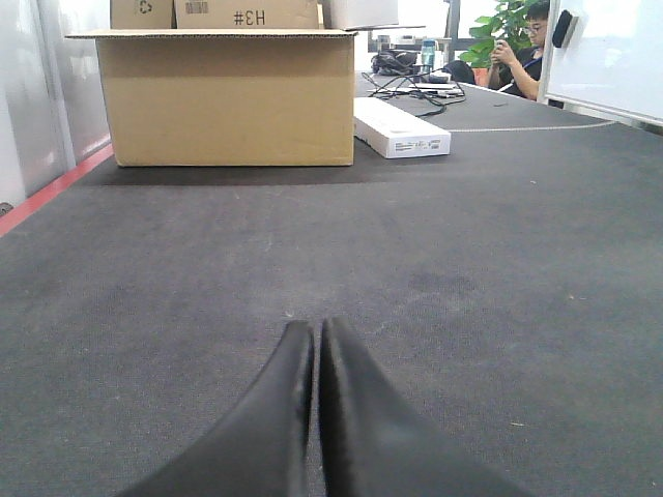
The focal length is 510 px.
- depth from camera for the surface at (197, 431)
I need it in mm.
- 339 mm
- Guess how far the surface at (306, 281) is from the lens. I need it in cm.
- 53.8 cm
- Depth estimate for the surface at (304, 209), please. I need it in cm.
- 75.1 cm
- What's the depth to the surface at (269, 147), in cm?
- 95.9 cm
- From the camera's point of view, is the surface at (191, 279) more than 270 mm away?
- yes
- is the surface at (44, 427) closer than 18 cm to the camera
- no
